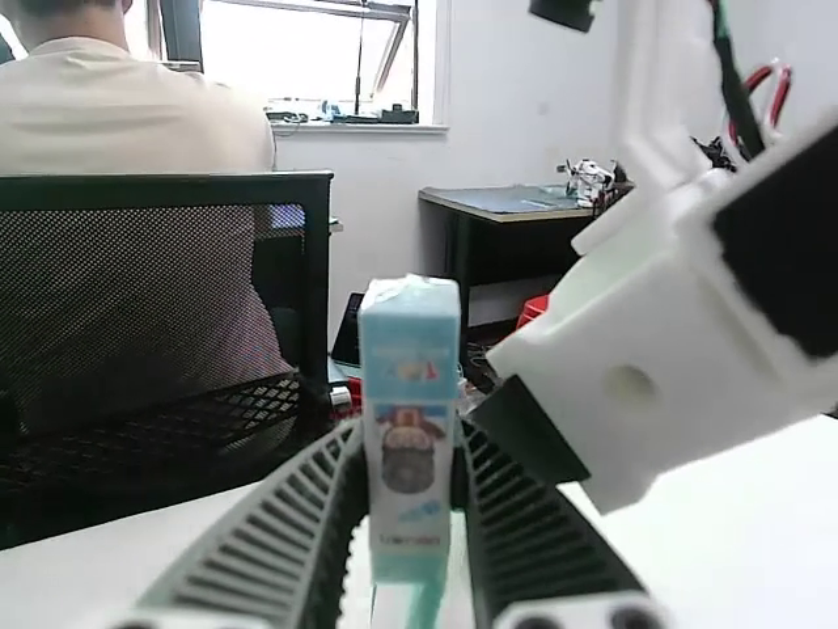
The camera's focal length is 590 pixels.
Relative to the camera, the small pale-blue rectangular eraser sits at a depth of 11cm.
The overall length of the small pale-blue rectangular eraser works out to 6cm.
